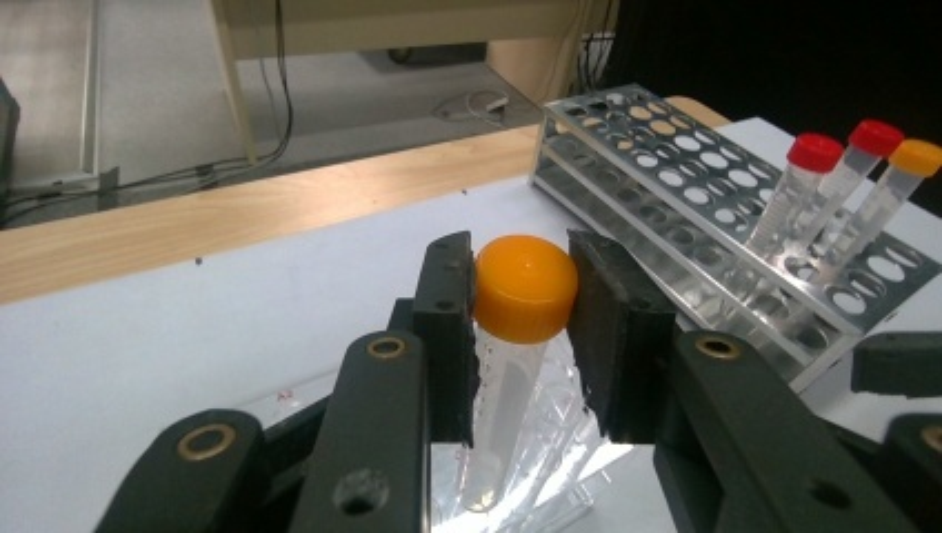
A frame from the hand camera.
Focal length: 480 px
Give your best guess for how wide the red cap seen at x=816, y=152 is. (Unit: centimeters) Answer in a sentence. The red cap seen at x=816, y=152 measures 2.1 cm across.
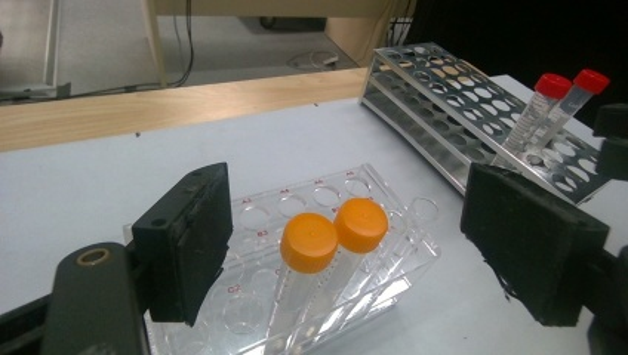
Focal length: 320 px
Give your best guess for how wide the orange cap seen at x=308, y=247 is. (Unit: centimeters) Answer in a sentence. The orange cap seen at x=308, y=247 measures 2.0 cm across.
